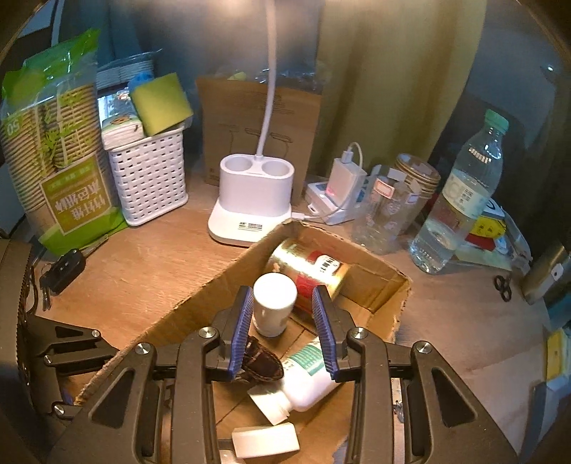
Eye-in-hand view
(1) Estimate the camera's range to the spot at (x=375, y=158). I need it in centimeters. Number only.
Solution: 35.4
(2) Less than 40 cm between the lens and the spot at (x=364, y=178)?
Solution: Yes.
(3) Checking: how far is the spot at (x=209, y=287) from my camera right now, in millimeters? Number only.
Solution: 145
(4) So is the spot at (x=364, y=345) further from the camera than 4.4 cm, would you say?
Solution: Yes.
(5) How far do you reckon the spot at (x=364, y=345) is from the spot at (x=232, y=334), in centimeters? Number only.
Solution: 5.1
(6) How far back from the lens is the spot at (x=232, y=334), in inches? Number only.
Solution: 3.1
